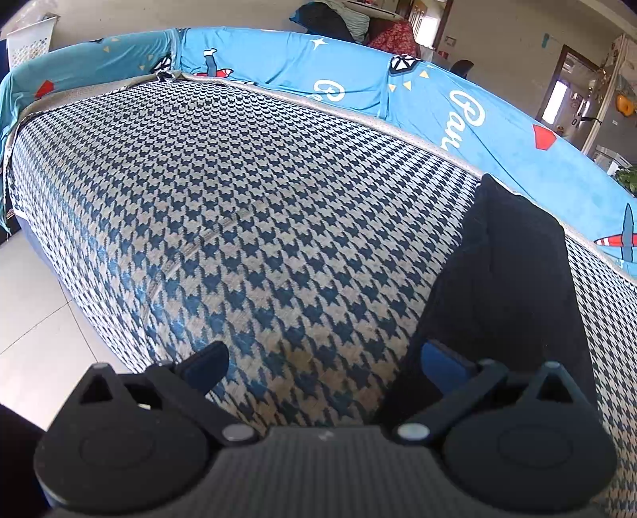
Question: Checking: how far is the surface at (352, 354) from my camera right now in metres?
Answer: 0.190

Question: Distance of the surface at (96, 163) relative to the black garment at (509, 279) in metres?
Answer: 0.521

Question: Determine whether the blue printed cover at (358, 87) or the houndstooth sofa seat at (238, 199) is closer to the camera.
Answer: houndstooth sofa seat

Question: distance from camera to the surface at (184, 110) in metres?
Answer: 0.458

Question: From this vantage point, how far off is the black garment at (509, 279) in metres?
Answer: 0.269

Question: Taking 0.1 m as the threshold, is the surface at (124, 342) beyond it from the camera?
Answer: Yes.

Question: Work out which of the surface at (562, 384) and the surface at (96, 163) is closer to the camera.
Answer: surface at (562, 384)

Question: How far back from the lens is the surface at (439, 48) in metres?
Answer: 3.224

